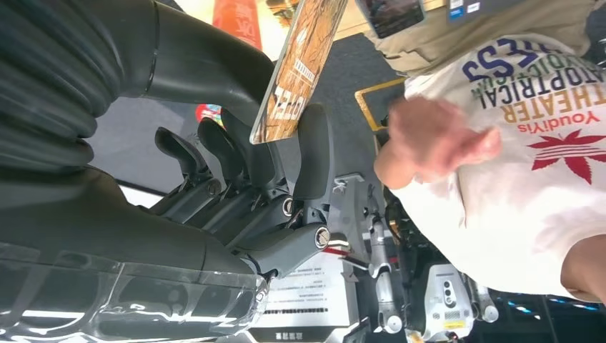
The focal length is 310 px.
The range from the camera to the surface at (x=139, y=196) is 3.21 m.
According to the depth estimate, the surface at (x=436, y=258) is 1.69 m from the camera.
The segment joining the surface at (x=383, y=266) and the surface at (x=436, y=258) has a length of 0.29 m.
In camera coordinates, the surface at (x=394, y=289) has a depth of 1.70 m.
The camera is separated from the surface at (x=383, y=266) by 1.74 m.
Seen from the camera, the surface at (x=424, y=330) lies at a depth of 1.59 m.
